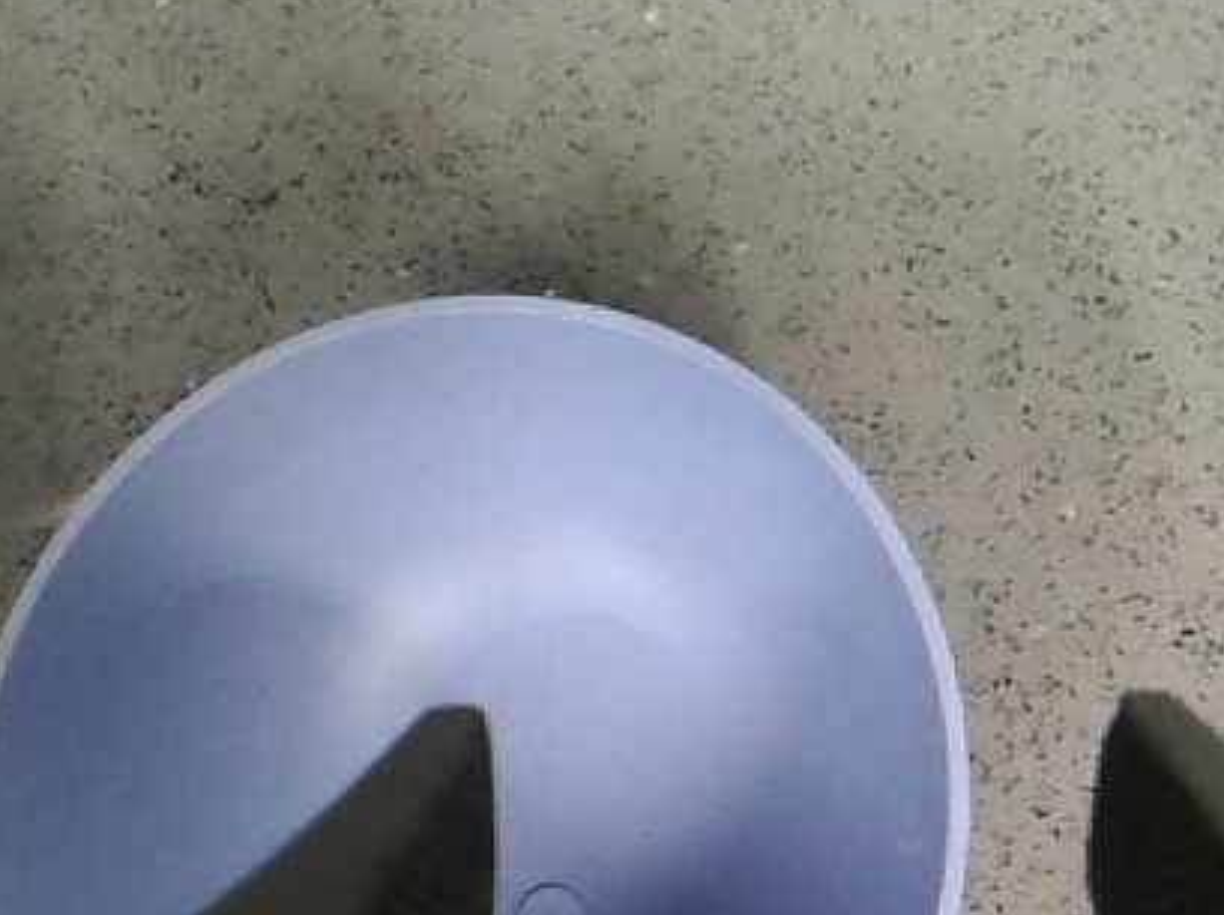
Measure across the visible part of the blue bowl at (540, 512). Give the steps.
Physical size ≈ 15.1 cm
Edge pixels: (19, 606), (966, 843)
Apparent size = sqrt((966 - 19)^2 + (843 - 606)^2) = 976 px
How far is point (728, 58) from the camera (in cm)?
32.9
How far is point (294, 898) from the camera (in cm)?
8.4
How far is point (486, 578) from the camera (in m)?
0.290
